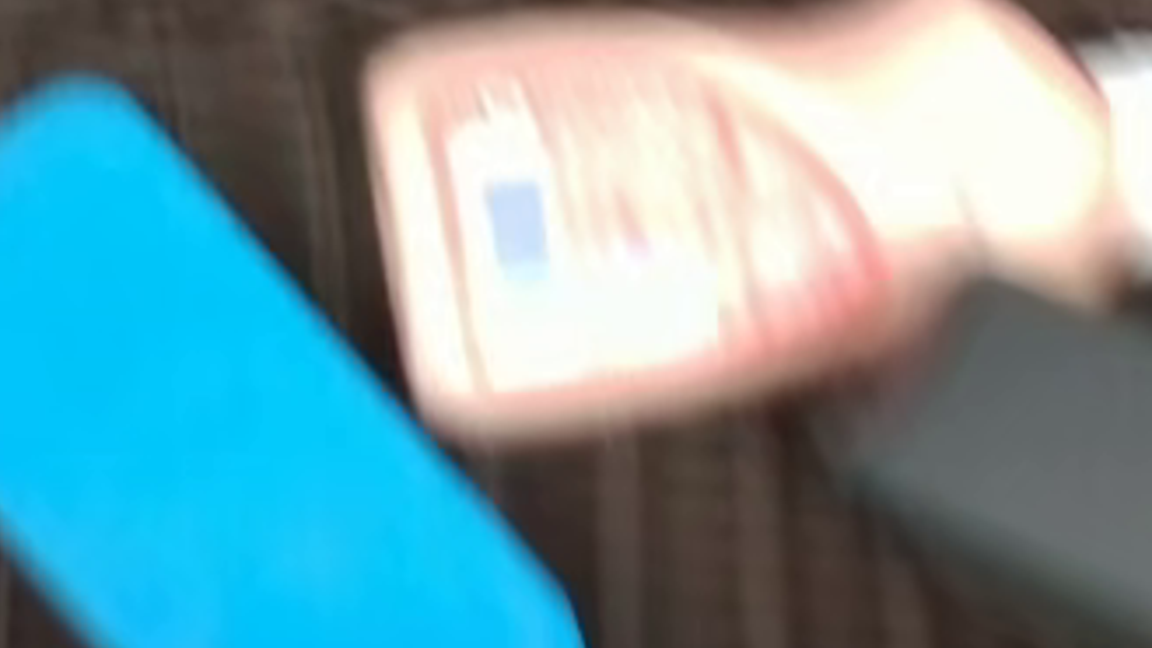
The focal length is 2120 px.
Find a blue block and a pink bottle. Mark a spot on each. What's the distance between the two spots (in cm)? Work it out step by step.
Blue block: at (204, 488), depth ≈ 27.1 cm
Pink bottle: at (726, 208), depth ≈ 27.2 cm
Difference in the image plane ≈ 7.6 cm
Depth difference = 27.2 - 27.1 = 0.1 cm
Distance = √(difference in the image plane² + depth difference²) = √(7.6² + 0.1²) = 7.6 cm
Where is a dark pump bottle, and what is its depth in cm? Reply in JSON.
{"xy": [1146, 474], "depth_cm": 23.0}
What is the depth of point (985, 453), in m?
0.240
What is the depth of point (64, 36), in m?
0.314
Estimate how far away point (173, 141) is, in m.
0.307
